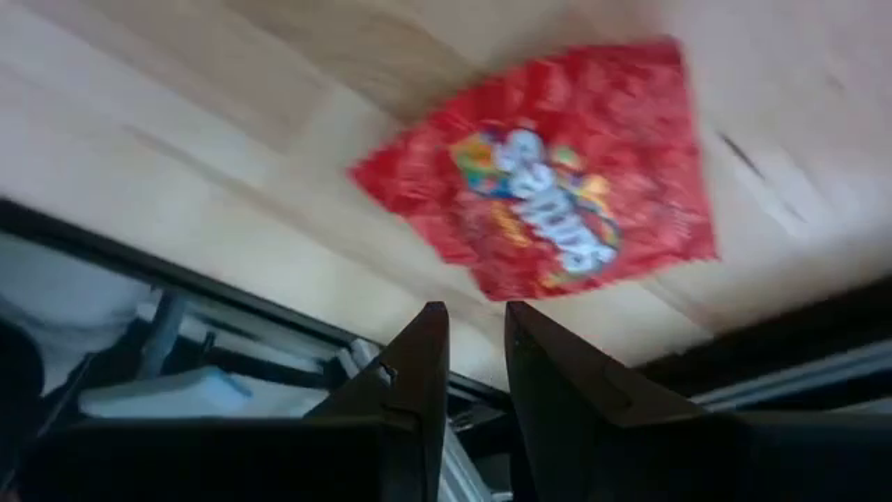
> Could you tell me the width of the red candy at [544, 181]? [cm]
7.3
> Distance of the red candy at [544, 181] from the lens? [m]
0.113
